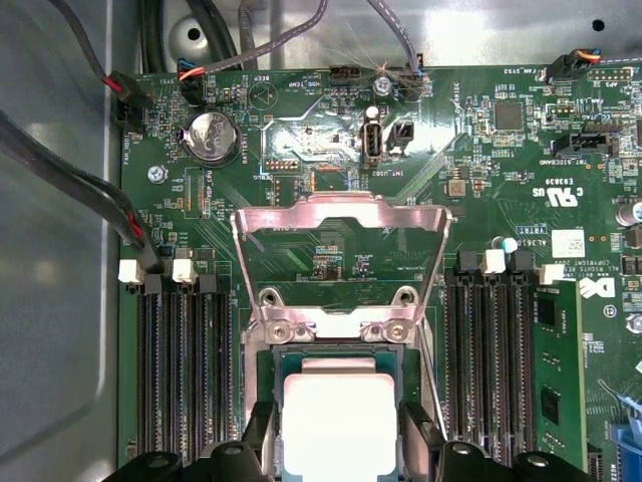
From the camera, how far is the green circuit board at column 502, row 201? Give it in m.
0.162 metres.
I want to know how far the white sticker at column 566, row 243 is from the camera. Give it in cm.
16.0 centimetres.
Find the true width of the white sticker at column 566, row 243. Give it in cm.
1.3 centimetres.
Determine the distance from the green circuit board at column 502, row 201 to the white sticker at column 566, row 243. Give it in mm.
31 millimetres.
